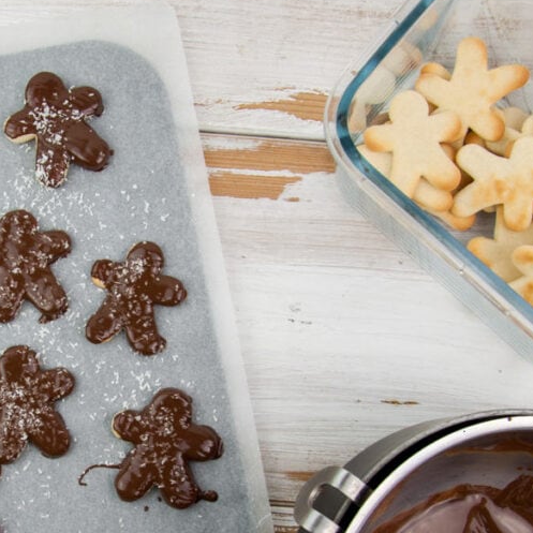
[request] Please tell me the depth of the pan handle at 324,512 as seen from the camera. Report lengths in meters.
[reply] 0.544 meters
